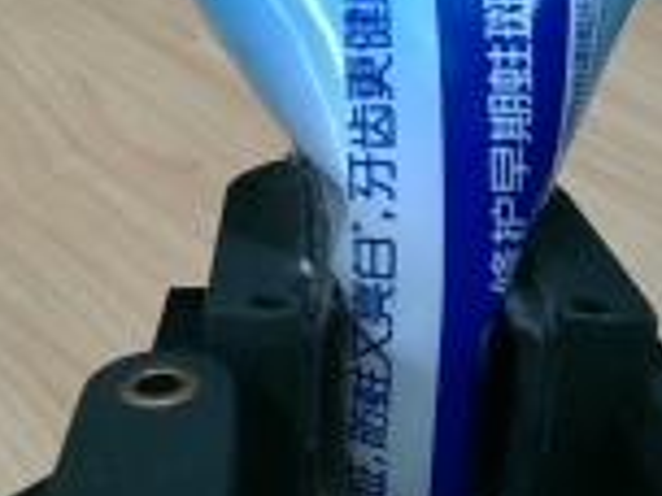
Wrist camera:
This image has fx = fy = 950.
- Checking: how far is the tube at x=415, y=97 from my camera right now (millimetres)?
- Maybe 78 mm.
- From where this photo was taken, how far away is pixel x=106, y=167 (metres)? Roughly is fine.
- Pixel x=106, y=167 sits about 0.43 m away.
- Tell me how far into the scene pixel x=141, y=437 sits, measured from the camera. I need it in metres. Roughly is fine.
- Maybe 0.07 m.
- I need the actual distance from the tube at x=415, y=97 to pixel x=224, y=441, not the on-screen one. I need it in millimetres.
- My estimate is 32 mm.
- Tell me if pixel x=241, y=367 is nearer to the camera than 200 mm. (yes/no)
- yes
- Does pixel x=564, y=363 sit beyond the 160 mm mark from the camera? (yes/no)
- no
